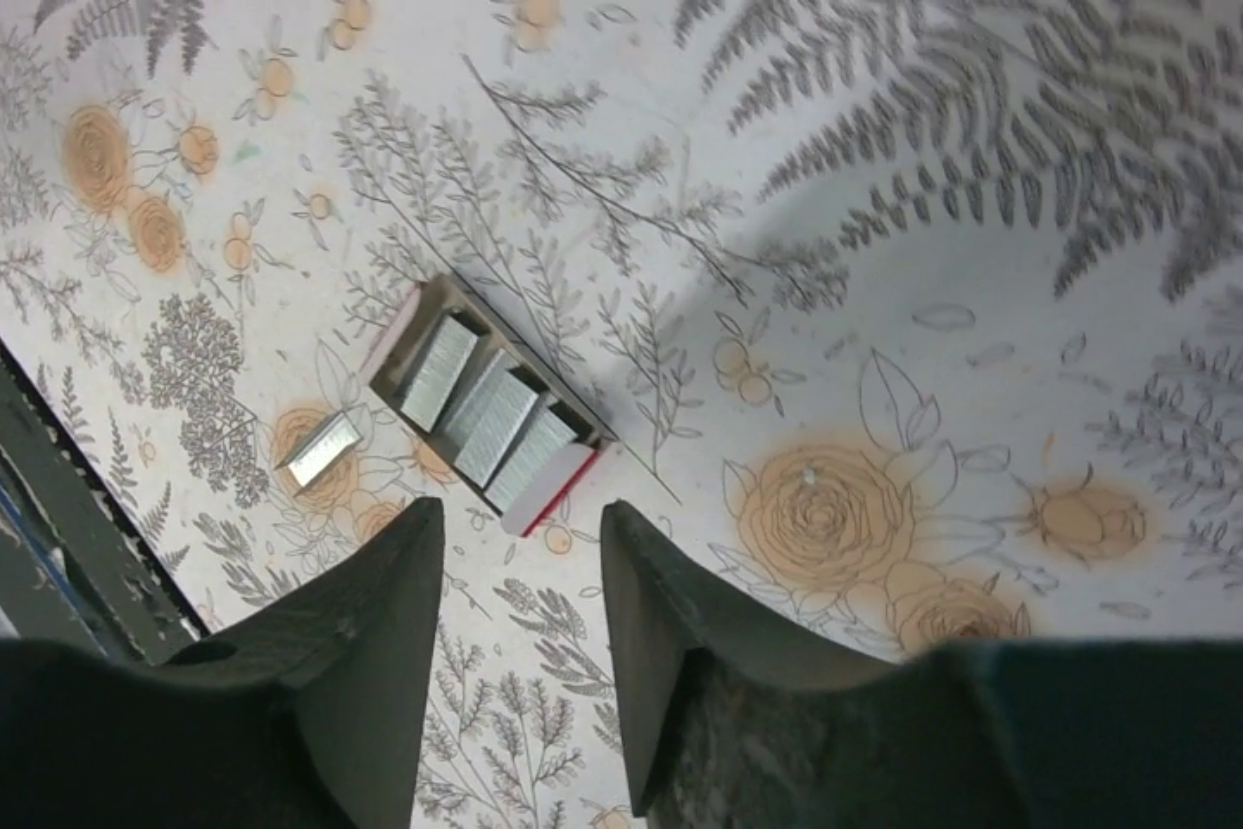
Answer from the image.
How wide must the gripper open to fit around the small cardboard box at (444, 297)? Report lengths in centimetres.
Just about 4 centimetres.

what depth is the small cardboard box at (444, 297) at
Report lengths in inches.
The depth is 9 inches.

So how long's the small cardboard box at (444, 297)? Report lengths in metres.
Looks like 0.07 metres.

